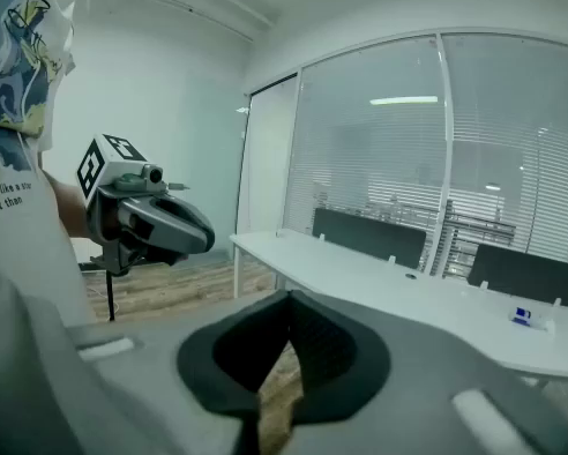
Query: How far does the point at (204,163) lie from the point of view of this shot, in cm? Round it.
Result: 191
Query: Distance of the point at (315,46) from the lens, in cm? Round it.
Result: 116
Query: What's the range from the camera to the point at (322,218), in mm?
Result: 1290
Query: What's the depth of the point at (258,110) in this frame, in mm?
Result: 1892
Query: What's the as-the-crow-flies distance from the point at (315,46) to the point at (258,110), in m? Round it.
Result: 1.02
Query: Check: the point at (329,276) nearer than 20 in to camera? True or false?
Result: False
